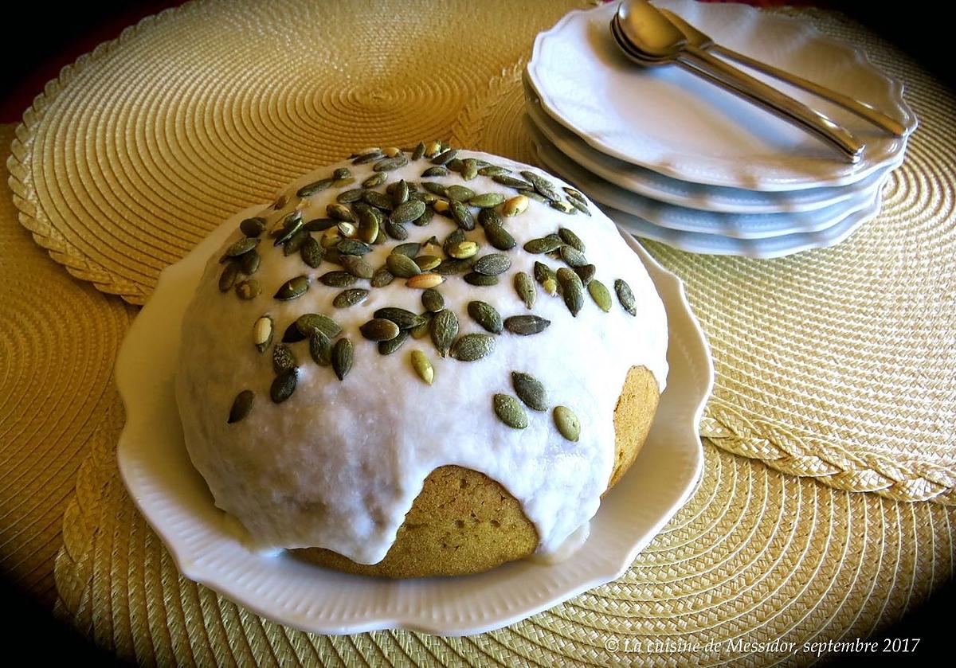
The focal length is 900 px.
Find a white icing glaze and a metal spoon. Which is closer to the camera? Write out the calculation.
White icing glaze: at (397, 415), depth ≈ 33.4 cm
Metal spoon: at (785, 76), depth ≈ 53.2 cm
Comparison: 33.4 < 53.2
Closer: white icing glaze
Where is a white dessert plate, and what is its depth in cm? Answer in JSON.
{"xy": [389, 597], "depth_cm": 35.1}
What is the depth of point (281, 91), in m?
0.613
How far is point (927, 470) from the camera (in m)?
0.413
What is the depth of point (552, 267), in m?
0.378
